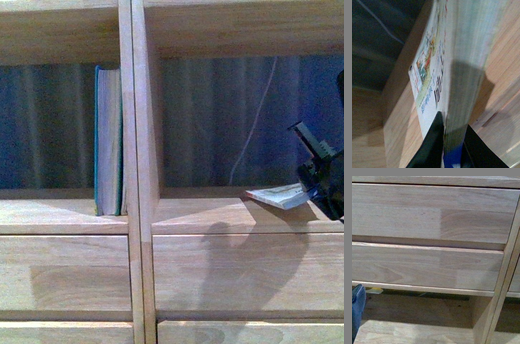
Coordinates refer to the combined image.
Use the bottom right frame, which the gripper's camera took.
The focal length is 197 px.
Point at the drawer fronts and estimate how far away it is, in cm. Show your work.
Pixel: (396, 212)
Edges: (396, 236), (398, 184)
Size in pixels = sqrt((398 - 396)^2 + (236 - 184)^2) = 52 px
True size: about 12.5 cm
Distance = focal length * true size / size in pixels = 197 * 12.5 / 52 = 47.4 cm
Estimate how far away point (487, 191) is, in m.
0.411
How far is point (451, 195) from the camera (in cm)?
42.2
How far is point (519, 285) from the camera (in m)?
0.541
